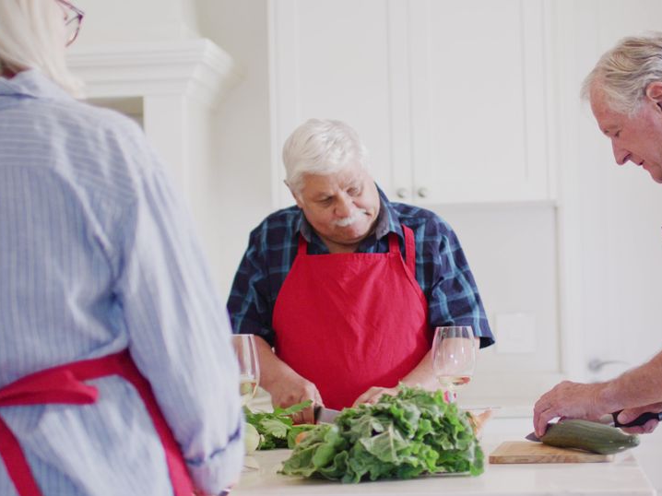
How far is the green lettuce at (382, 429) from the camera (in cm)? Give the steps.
Edge pixels: (280, 469), (485, 455)
Physical size ~ 29.5 cm
Size in pixels = sqrt((485 - 280)**2 + (469 - 455)**2) = 205 px
Focal length ~ 1080 px
Distance = focal length * physical size / size in pixels = 1080 * 29.5 / 205 = 155.4 cm
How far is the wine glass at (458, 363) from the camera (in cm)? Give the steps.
Edge pixels: (455, 325), (455, 393)
Physical size ~ 11.8 cm
Size in pixels = 393 - 325 = 68 px
Distance = focal length * physical size / size in pixels = 1080 * 11.8 / 68 = 187.4 cm
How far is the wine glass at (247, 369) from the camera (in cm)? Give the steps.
Edge pixels: (237, 334), (247, 404)
Physical size ~ 11.3 cm
Size in pixels = sqrt((247 - 237)**2 + (404 - 334)**2) = 71 px
Distance = focal length * physical size / size in pixels = 1080 * 11.3 / 71 = 171.9 cm
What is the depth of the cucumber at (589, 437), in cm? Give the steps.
Edge pixels: (545, 429), (638, 444)
Physical size ~ 14.9 cm
Size in pixels = sqrt((638 - 545)**2 + (444 - 429)**2) = 94 px
Distance = focal length * physical size / size in pixels = 1080 * 14.9 / 94 = 171.2 cm
